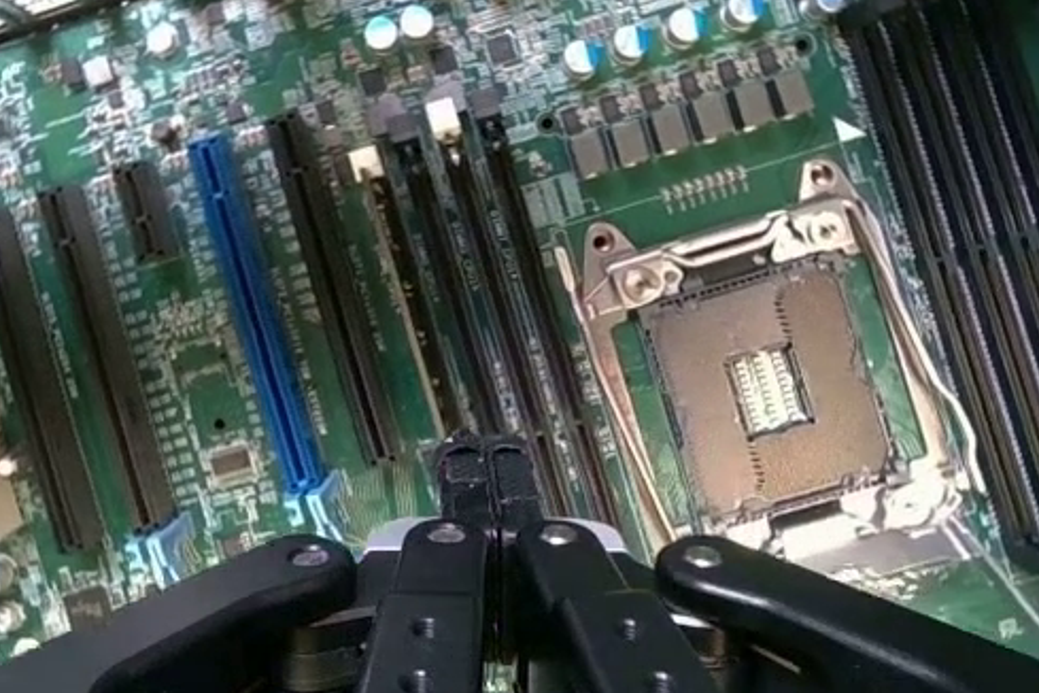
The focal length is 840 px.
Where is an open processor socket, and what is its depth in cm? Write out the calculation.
Position in the image: (780, 385)
Endpoints: (616, 434), (923, 340)
Span in pixels = √((923 − 616)² + (434 − 340)²) = 321 px
Actual span ≈ 7.7 cm
Depth = focal length × actual span / span in pixels = 840 × 7.7 / 321 = 20.1 cm
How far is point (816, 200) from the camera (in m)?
0.204
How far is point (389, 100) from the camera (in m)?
0.211
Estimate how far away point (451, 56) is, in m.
0.213
